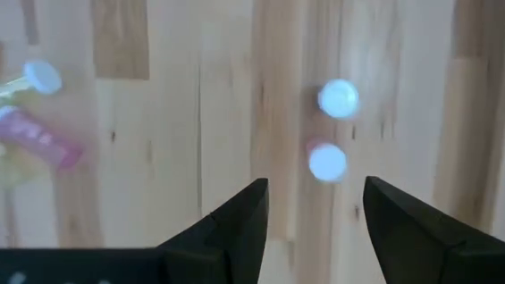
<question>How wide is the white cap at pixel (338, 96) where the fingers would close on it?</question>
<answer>1.1 inches</answer>
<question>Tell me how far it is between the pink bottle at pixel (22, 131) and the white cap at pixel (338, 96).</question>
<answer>10.7 inches</answer>
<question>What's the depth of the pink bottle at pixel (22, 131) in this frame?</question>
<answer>9.8 inches</answer>
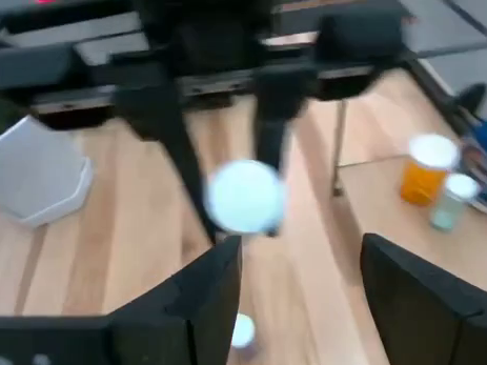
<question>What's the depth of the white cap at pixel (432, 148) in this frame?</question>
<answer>12.8 inches</answer>
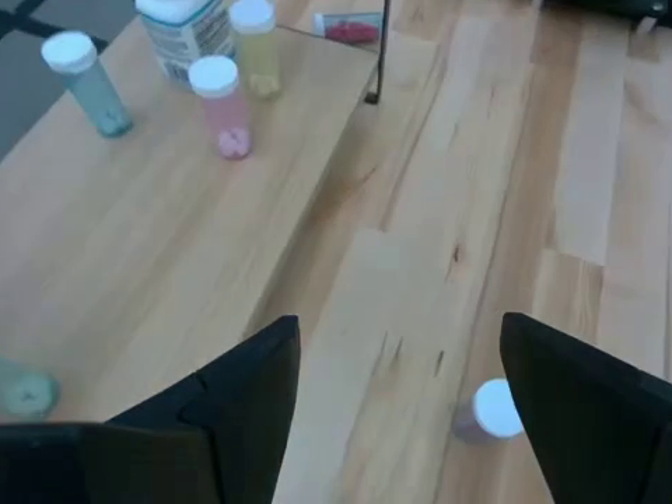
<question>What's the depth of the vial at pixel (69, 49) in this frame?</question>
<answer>9.8 inches</answer>
